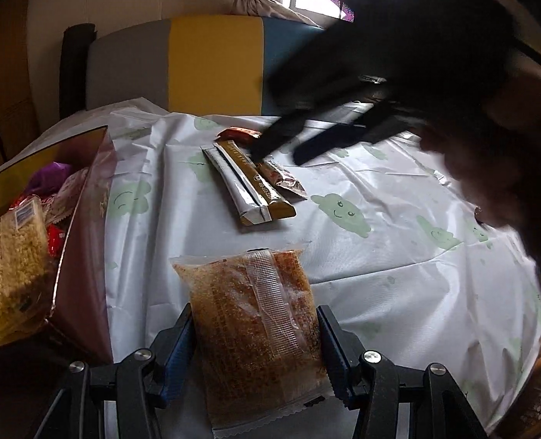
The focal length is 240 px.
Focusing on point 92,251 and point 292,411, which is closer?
point 292,411

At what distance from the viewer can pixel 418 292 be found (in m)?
0.147

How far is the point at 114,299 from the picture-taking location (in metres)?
0.115

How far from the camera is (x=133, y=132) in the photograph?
0.330 metres

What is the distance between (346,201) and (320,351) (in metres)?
0.171

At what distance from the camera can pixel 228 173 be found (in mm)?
220

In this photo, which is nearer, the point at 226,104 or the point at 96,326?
the point at 96,326

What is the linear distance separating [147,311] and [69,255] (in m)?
0.056

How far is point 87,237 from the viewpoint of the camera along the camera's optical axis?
106mm

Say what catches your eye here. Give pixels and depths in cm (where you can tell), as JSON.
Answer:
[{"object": "gold box", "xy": [81, 225], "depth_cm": 9.7}, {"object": "clear cake packet", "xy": [255, 325]}]

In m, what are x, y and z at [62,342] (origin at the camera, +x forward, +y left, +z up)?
(0.053, 0.076, -0.043)

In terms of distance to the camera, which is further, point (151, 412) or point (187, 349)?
point (187, 349)

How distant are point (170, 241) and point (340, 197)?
16.8cm

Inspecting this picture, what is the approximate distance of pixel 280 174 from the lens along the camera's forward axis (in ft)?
0.738

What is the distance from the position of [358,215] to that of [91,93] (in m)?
1.067

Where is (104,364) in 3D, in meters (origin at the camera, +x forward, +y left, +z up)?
(0.076, 0.078, -0.067)

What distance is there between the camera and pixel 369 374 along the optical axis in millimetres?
63

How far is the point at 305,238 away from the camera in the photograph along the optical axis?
0.178m
